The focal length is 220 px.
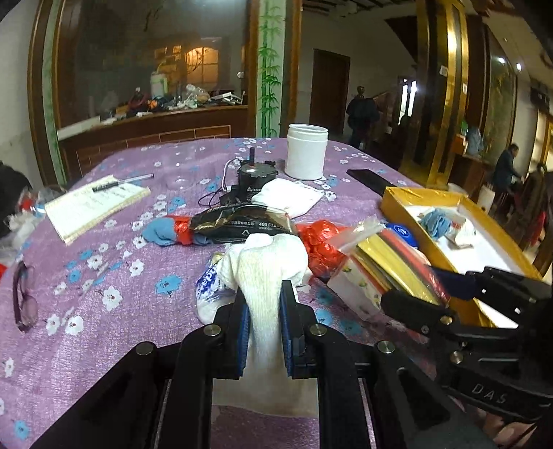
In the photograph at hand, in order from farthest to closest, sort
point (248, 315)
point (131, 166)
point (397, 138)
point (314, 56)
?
point (314, 56) > point (397, 138) > point (131, 166) > point (248, 315)

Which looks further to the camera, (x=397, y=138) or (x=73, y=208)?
(x=397, y=138)

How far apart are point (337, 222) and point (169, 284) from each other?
244 millimetres

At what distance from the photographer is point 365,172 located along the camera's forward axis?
52.8 cm

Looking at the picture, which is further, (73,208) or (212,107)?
(212,107)

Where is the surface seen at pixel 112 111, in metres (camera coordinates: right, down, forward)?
(-1.036, -0.739, 1.005)

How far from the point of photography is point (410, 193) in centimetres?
36.9

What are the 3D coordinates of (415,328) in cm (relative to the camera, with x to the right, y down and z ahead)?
(8.2, 6.0, 10.1)

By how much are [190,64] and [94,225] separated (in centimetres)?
125.9

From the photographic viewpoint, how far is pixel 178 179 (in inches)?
16.79

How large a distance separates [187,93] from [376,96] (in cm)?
294.0

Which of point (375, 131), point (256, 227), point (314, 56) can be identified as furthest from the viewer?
point (314, 56)

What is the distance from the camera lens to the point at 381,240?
14.8 centimetres

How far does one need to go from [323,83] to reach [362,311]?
5336mm

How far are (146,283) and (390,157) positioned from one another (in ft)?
10.356

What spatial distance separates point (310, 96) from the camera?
14.408 feet

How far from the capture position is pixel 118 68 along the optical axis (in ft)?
2.865

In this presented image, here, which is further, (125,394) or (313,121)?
(313,121)

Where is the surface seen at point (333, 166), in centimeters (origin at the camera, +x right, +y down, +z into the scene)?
(15.2, -15.5, 56.6)

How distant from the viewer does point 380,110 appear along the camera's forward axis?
9.880 ft

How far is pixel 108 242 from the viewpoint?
0.249 meters

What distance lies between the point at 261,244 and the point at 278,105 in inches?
57.33

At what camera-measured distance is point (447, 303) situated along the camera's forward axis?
0.392ft
